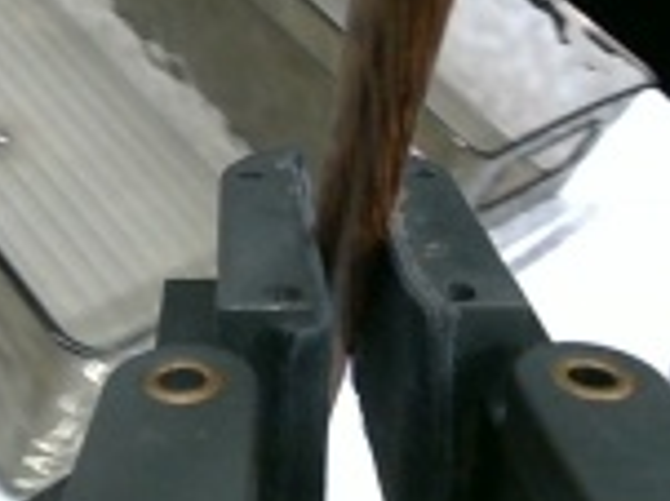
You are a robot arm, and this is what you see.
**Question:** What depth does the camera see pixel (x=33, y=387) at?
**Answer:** Roughly 24.1 cm

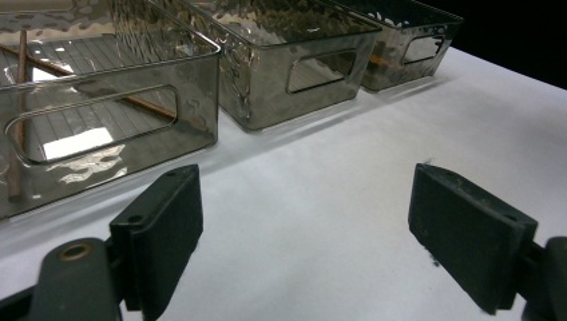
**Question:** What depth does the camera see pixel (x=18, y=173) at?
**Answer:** Roughly 14.8 cm

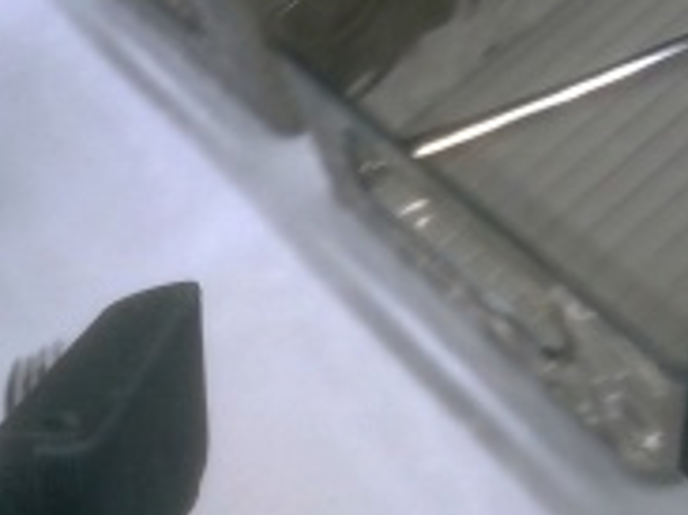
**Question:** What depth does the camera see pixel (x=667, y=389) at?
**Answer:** Roughly 16.3 cm

